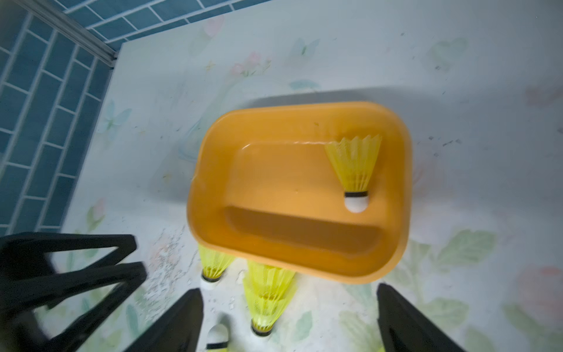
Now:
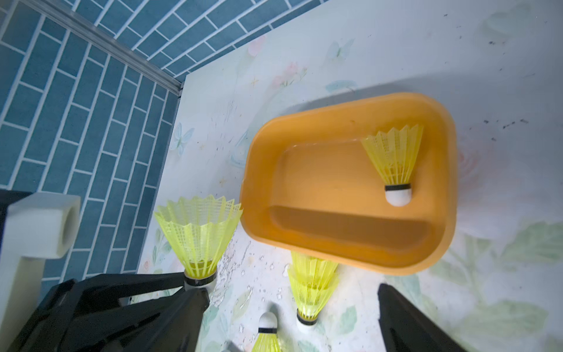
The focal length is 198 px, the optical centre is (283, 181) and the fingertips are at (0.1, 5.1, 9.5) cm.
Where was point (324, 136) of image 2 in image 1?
[287, 136]
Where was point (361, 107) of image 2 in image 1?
[326, 111]
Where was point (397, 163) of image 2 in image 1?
[358, 171]
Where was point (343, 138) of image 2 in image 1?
[306, 140]
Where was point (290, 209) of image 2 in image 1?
[247, 211]
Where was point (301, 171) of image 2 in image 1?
[260, 170]
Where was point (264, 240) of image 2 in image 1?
[215, 247]
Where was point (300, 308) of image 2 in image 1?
[255, 319]
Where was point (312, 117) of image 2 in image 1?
[275, 114]
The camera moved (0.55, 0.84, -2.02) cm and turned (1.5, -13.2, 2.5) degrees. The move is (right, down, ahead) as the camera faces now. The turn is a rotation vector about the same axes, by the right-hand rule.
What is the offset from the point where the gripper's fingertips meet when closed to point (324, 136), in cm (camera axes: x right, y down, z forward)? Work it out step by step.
In image 1: (287, 136)
Lens distortion: small
Without the rotation = (287, 136) rotated by (-1.5, 13.2, -2.5) degrees = (332, 139)
Disparity in x = 332 - 324 = 8 px, too small to triangulate
Depth by eye ≈ 30.0 cm
Right of the camera ≈ 6.2 cm
Down from the camera ≈ -6.3 cm
Offset = (right, down, depth) - fingertips = (6.2, -6.3, 30.0) - (0.1, 5.1, 9.5) = (6.1, -11.4, 20.5) cm
Between the fingers? no
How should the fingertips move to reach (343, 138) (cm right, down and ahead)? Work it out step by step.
In image 1: (306, 140)
Lens distortion: small
Without the rotation = (306, 140) rotated by (-1.5, 13.2, -2.5) degrees = (352, 141)
Disparity in x = 352 - 343 = 9 px, too small to triangulate
Depth by eye ≈ 29.0 cm
Right of the camera ≈ 8.7 cm
Down from the camera ≈ -5.9 cm
Offset = (right, down, depth) - fingertips = (8.7, -5.9, 29.0) - (0.1, 5.1, 9.5) = (8.6, -11.0, 19.5) cm
Between the fingers? no
